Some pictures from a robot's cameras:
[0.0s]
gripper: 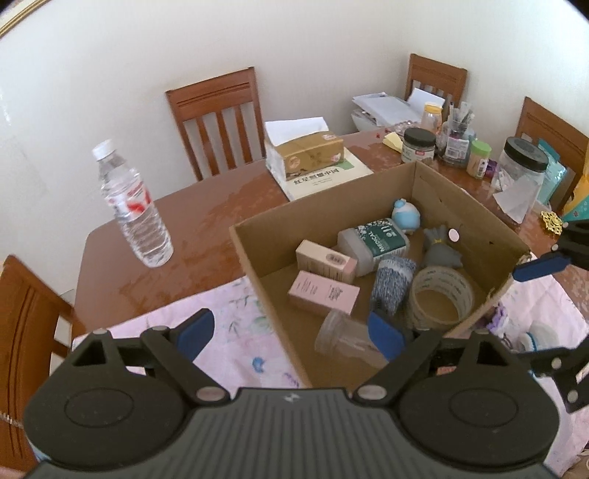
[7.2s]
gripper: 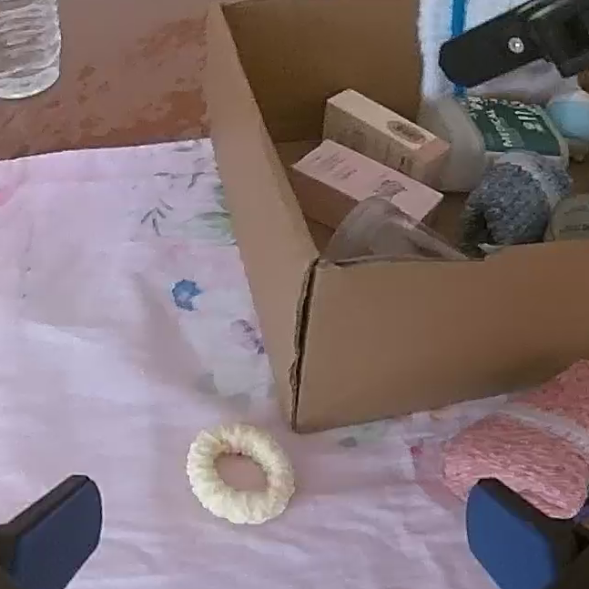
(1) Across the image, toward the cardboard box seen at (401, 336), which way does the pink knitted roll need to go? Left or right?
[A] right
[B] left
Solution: B
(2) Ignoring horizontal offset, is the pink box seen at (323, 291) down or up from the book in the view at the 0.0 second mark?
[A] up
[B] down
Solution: B
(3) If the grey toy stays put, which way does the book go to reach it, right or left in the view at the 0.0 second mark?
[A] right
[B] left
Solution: A
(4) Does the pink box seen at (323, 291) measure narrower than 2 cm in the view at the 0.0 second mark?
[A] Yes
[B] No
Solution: B
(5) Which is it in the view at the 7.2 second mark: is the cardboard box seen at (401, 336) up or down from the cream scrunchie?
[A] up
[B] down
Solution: A
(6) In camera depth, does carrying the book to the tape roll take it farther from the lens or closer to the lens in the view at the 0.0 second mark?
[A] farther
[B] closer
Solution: B
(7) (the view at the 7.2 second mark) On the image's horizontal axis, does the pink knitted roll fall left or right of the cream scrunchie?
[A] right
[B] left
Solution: A
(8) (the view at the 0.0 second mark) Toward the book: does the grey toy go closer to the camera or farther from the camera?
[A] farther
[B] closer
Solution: A
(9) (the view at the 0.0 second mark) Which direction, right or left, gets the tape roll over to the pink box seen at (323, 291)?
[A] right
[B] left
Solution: B
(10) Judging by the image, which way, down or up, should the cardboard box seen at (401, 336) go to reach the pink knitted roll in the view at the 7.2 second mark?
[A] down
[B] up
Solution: A
